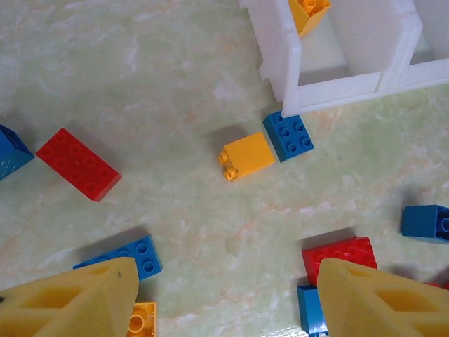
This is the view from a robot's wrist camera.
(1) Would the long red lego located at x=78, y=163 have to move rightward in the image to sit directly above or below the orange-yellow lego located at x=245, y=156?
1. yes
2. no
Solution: 1. yes
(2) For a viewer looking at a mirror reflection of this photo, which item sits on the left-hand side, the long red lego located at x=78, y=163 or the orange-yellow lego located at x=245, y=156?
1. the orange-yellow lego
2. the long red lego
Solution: 1. the orange-yellow lego
